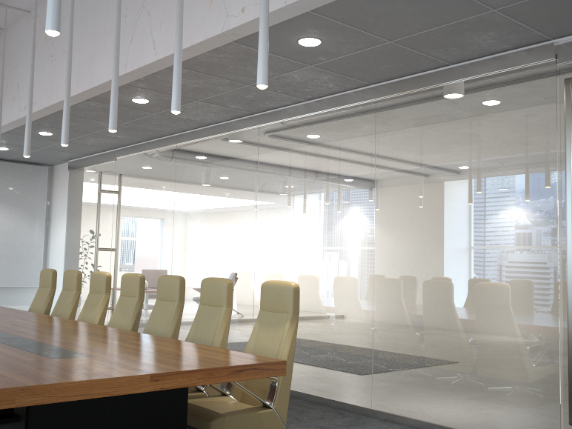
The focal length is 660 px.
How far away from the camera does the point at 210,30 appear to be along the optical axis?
18.7ft

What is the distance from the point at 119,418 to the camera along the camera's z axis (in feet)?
12.6

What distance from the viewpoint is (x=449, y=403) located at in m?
6.15

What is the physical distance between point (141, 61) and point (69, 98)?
2.66 ft

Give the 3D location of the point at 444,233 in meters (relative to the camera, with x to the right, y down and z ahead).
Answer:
(1.52, 0.18, 6.33)

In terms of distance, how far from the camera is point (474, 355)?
5.99m

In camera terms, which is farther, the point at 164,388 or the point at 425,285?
the point at 425,285

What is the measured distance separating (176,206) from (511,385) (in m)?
5.80

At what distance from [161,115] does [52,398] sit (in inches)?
234

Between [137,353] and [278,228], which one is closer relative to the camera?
[137,353]

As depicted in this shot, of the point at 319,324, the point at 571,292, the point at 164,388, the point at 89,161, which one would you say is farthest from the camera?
the point at 89,161

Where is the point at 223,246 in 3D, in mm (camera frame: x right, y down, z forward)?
(-858, 435, 8988)

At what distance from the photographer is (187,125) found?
9.42 m

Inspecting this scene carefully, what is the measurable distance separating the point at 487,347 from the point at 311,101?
11.5ft

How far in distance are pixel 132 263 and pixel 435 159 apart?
6100 mm

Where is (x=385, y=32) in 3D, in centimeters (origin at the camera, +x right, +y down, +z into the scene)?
(84, -153, 550)

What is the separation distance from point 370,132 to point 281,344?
2827mm

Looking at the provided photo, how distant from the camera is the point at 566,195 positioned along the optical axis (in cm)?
526

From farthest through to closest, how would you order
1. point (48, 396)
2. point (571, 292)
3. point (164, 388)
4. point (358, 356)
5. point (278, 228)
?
point (278, 228) > point (358, 356) > point (571, 292) > point (164, 388) > point (48, 396)

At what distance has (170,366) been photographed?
4.05 meters

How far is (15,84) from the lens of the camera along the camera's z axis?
9.40 m

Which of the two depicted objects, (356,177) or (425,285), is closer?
(425,285)

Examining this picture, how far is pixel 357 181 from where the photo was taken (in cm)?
721
